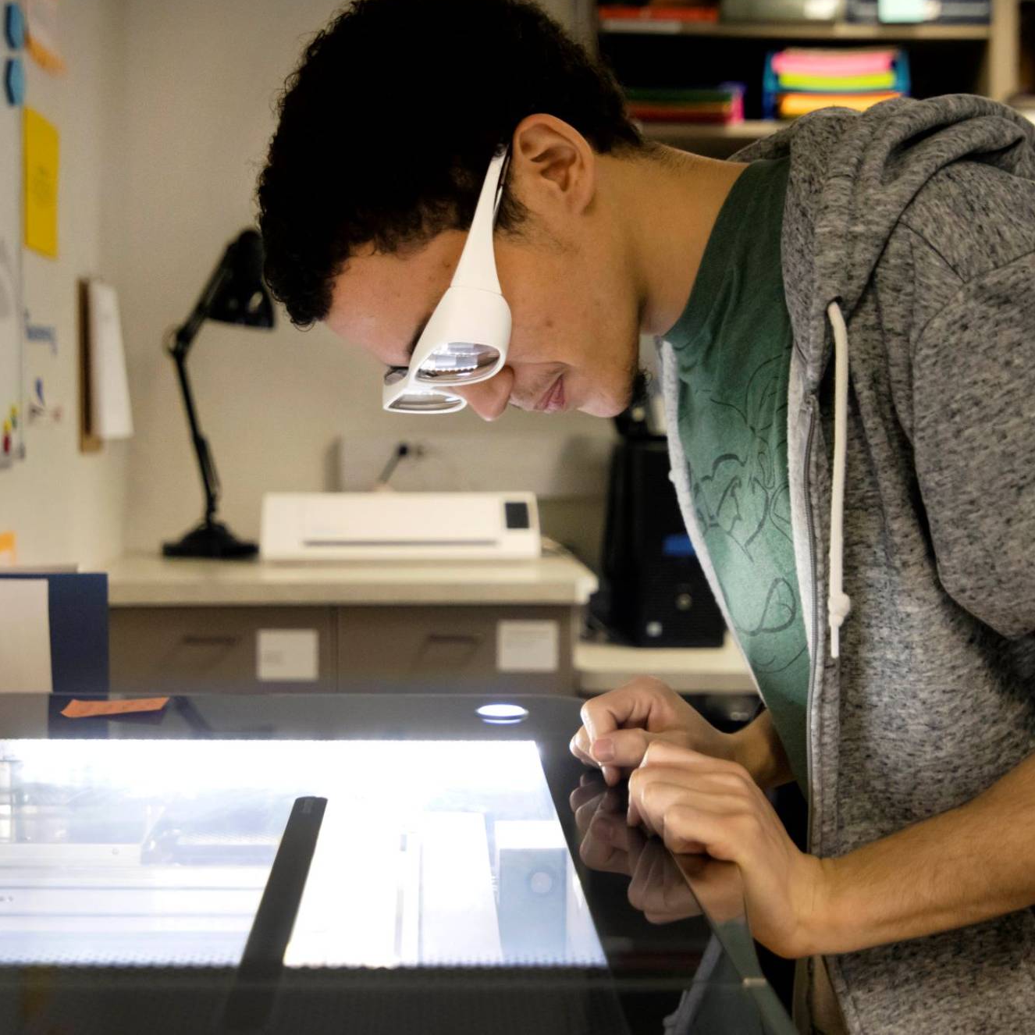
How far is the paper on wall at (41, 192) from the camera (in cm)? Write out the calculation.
Opposite edges: (40, 112), (40, 257)
Actual span ~ 24.7 cm
Apparent span = 257 - 112 = 145 px
Focal length ~ 1190 px
Depth = focal length * actual span / apparent span = 1190 * 24.7 / 145 = 202.7 cm
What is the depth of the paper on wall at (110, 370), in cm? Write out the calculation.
Opposite edges: (105, 283), (111, 441)
Actual span ~ 31.9 cm
Apparent span = sqrt((111 - 105)**2 + (441 - 283)**2) = 158 px
Depth = focal length * actual span / apparent span = 1190 * 31.9 / 158 = 240.3 cm
